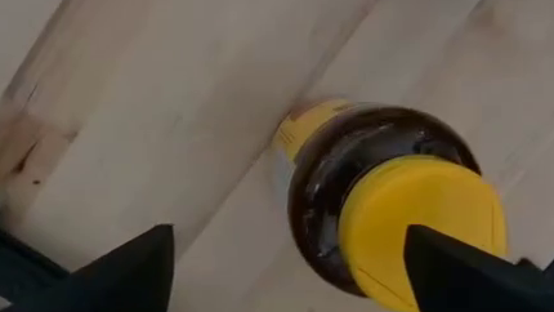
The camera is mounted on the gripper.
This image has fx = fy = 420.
<question>Tell me the distance between the point at 271,1 and the yellow cap located at 391,215.</question>
<answer>158 millimetres</answer>
<question>Looking at this photo, what's the depth of the yellow cap located at 391,215?</question>
<answer>121 millimetres</answer>
<question>what is distance of the point at 89,208 to the camera</question>
<answer>246 millimetres</answer>
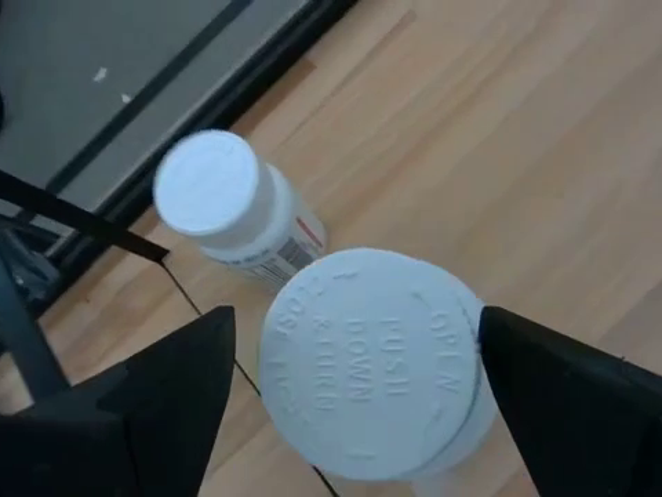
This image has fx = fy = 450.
<question>Tell me the distance between the point at 259,50 and the point at 316,428.</question>
<answer>298 millimetres</answer>
<question>Looking at this photo, what's the depth of the point at 556,31?</question>
<answer>252 millimetres</answer>
<question>what is distance of the point at 298,250 to the camera</question>
<answer>205 millimetres</answer>
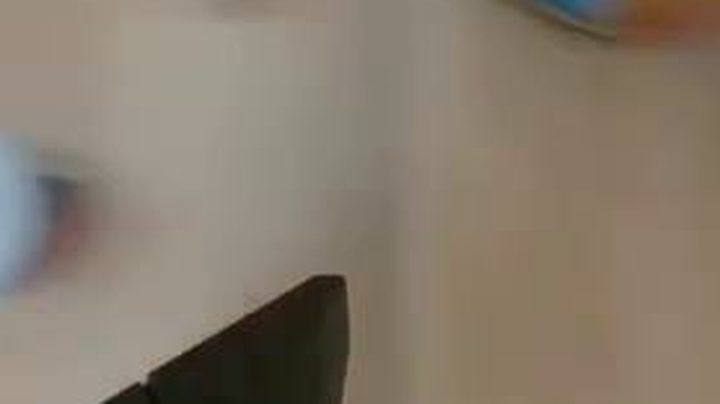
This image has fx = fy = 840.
<question>Tell me the distance between the point at 363,94 and the point at 244,112.</question>
<answer>29 millimetres</answer>
<question>Looking at this photo, what's the depth of the point at 363,94?</question>
<answer>210 millimetres</answer>
<question>what is distance of the point at 278,400 to the camera</question>
<answer>82 millimetres</answer>
